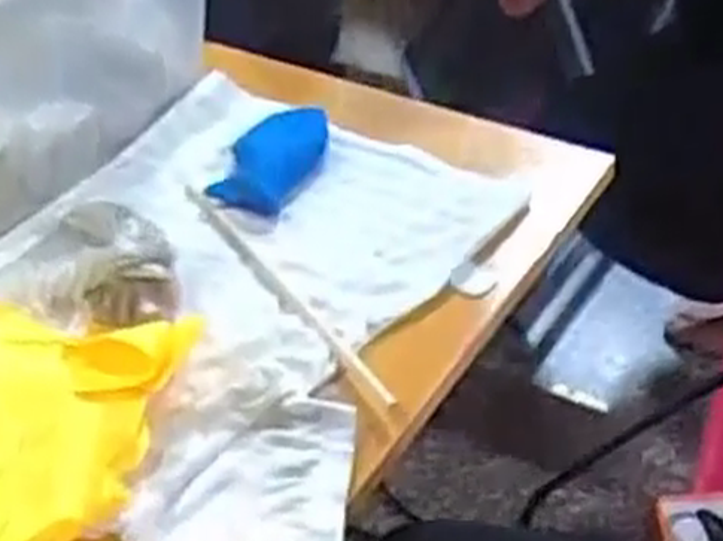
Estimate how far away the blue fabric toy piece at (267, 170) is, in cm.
67.9
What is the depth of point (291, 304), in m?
0.609
